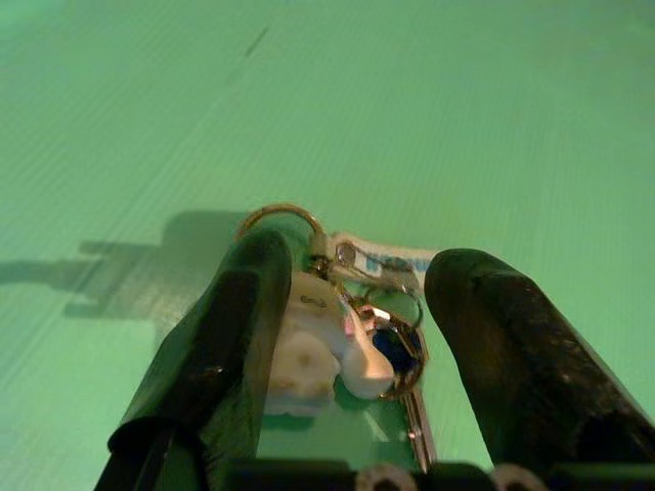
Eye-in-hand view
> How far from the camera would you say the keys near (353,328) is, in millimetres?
110 millimeters
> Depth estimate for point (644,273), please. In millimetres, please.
176 millimeters
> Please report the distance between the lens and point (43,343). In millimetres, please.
105 millimeters
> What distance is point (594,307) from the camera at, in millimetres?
160 millimeters
